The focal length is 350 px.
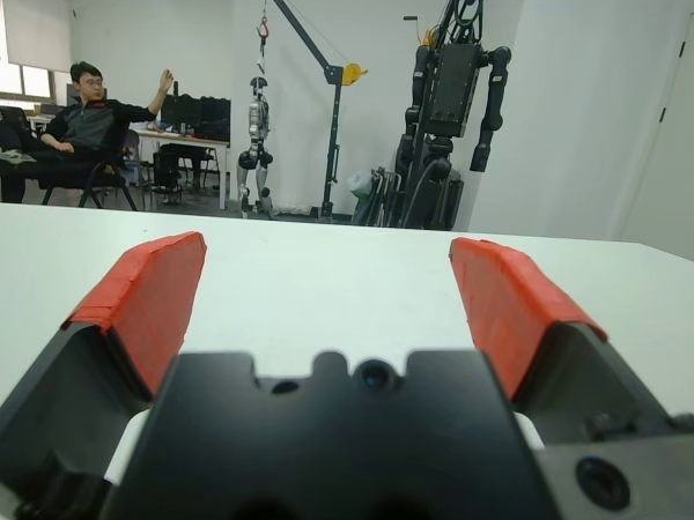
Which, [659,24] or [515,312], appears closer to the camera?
[515,312]

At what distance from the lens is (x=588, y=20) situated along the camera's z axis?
211.4 centimetres

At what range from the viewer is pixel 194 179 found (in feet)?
13.132

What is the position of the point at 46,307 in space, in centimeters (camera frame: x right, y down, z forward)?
(-23.9, 3.8, 26.3)

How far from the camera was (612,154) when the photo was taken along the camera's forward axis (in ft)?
7.703

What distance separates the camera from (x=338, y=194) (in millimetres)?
3242

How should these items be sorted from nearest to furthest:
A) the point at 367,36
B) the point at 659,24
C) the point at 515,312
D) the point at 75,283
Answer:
the point at 515,312 < the point at 75,283 < the point at 659,24 < the point at 367,36

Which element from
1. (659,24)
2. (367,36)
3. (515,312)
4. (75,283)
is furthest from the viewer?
(367,36)

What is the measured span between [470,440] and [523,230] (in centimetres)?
264.8

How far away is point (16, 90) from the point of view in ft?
12.222

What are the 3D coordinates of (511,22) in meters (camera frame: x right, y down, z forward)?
(0.965, -1.394, 2.135)

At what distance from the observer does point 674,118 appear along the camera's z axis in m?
2.162

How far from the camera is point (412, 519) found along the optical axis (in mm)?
39

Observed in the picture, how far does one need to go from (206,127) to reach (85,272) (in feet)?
11.436

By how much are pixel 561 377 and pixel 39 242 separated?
1.706 ft

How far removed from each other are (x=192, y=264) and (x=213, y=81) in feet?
15.601

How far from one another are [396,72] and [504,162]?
1392 millimetres

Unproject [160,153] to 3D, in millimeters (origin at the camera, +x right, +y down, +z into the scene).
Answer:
(-1918, -1098, 3529)

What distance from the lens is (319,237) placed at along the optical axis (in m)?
0.573

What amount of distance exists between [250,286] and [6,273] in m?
0.227

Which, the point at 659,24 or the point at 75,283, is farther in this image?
the point at 659,24

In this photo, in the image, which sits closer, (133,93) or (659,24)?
(659,24)

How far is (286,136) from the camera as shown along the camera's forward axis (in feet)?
9.980
